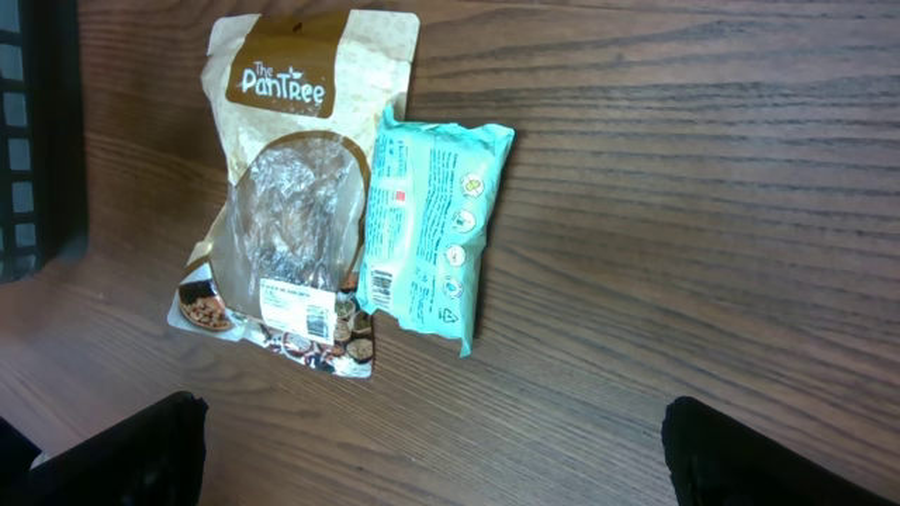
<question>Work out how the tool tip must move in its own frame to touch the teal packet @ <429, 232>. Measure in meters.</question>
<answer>Left: 0.010 m, then down: 0.022 m, then forward: 0.155 m.</answer>
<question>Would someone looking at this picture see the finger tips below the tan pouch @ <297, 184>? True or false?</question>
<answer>True.</answer>
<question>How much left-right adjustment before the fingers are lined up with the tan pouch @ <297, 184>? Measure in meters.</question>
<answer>Left: 0.092 m.</answer>
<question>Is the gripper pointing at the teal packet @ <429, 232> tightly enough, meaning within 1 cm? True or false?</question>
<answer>False.</answer>
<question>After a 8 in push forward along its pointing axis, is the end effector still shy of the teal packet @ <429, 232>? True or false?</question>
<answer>False.</answer>
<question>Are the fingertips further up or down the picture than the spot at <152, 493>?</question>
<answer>Up.</answer>
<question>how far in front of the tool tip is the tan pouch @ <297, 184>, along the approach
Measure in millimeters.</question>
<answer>198 mm.</answer>
